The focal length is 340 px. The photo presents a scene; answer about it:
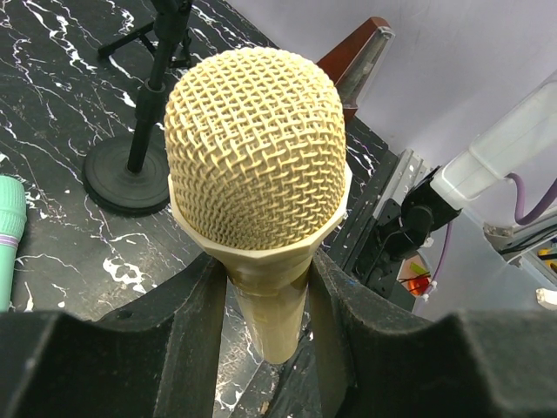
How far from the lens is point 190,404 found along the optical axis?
0.078 meters

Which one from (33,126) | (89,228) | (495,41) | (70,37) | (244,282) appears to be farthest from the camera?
(495,41)

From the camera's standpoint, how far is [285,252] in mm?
92

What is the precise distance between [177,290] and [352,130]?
2.192 feet

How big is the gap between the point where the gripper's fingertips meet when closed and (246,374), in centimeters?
27.2

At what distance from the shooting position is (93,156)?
395 millimetres

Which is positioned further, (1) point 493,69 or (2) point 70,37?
(1) point 493,69

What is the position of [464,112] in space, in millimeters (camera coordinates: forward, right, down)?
(664, 378, -195)

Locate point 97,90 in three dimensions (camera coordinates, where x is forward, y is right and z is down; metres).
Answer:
(0.462, -0.238, -0.166)

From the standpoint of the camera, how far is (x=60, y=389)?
3.5cm

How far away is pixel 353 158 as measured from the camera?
65.6cm

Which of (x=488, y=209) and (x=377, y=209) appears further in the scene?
(x=488, y=209)

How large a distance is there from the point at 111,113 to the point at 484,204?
29.72 inches

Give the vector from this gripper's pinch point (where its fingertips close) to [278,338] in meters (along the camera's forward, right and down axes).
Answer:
(0.018, 0.005, 0.044)

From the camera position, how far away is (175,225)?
41.6 cm

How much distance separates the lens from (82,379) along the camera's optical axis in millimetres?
39

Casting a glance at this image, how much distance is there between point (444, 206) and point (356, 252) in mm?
148

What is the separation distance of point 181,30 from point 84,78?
0.902 ft

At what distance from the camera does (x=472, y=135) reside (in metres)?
0.685

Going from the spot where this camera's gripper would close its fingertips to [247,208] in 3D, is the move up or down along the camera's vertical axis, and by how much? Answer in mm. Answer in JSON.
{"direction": "up", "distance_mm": 19}

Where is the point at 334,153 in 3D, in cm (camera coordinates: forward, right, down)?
(8.3, 1.5, -1.4)

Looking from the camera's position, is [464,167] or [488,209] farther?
[488,209]

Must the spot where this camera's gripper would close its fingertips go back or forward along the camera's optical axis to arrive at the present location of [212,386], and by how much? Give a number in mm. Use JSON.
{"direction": "back", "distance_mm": 46}

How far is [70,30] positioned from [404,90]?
597mm

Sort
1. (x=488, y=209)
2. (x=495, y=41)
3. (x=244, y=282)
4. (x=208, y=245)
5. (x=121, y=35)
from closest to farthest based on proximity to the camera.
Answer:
(x=208, y=245) → (x=244, y=282) → (x=121, y=35) → (x=495, y=41) → (x=488, y=209)

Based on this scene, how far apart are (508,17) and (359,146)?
1.015 ft

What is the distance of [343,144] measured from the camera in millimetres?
89
